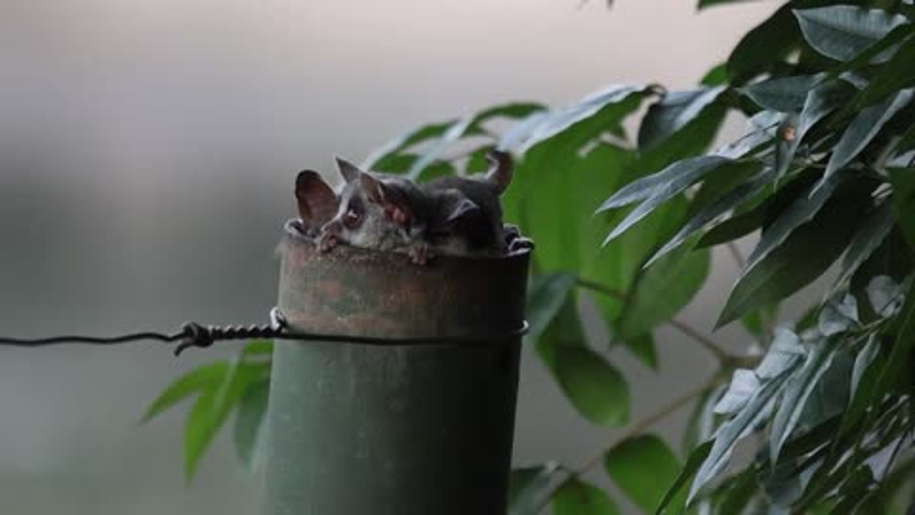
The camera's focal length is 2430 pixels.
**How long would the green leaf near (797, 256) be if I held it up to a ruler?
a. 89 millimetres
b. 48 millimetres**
a. 89 millimetres

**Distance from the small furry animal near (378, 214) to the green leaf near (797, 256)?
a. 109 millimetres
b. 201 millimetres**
b. 201 millimetres

